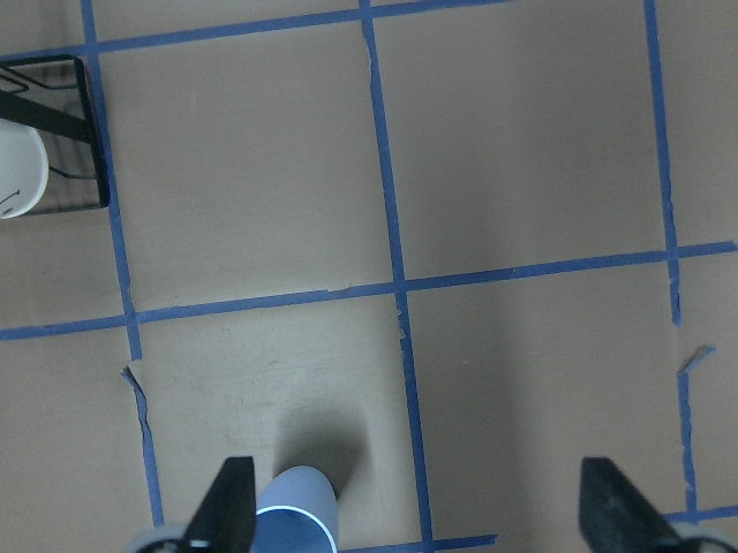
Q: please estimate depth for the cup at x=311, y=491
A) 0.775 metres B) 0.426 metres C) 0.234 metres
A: B
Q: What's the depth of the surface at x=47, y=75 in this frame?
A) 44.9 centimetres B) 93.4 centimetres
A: A
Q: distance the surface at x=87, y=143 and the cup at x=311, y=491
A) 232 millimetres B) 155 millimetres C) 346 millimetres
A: C
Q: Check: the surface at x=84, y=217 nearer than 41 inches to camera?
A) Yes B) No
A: A
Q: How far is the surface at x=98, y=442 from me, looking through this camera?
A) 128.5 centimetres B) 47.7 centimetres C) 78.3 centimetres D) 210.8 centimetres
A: B
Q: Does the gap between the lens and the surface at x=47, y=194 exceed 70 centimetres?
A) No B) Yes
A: A
